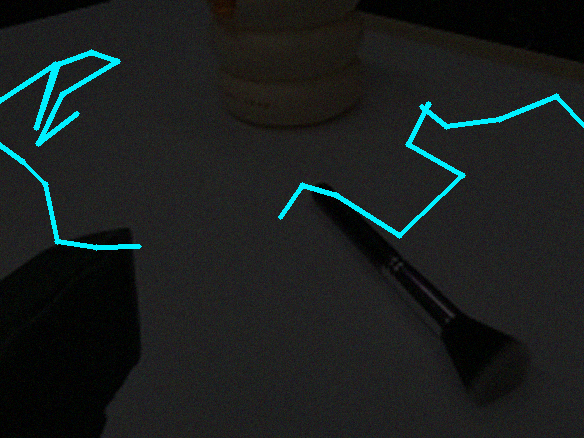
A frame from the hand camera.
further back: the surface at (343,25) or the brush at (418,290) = The surface at (343,25)
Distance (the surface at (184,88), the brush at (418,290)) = 11.2 inches
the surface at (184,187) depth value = 13.2 inches
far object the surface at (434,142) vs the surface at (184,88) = The surface at (184,88)
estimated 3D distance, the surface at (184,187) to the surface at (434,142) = 6.0 inches
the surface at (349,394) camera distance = 8.2 inches
